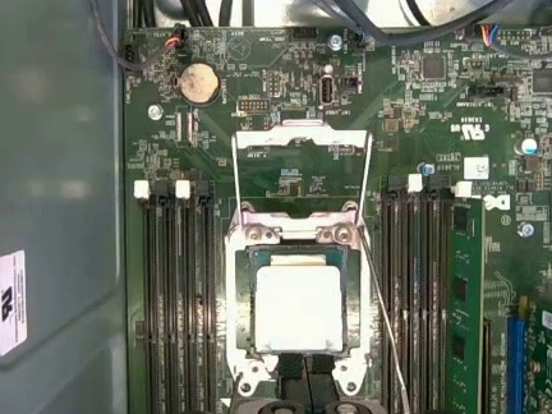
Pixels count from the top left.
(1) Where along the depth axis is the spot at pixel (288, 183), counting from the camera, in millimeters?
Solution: 267 mm
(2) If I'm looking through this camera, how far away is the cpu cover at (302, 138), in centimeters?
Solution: 26.3 cm
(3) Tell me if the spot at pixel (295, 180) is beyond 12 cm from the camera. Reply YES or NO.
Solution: YES
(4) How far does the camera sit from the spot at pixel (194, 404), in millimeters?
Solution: 275 mm
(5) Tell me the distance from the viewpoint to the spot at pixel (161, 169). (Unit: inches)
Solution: 10.5 in
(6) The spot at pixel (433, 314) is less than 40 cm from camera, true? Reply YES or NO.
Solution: YES
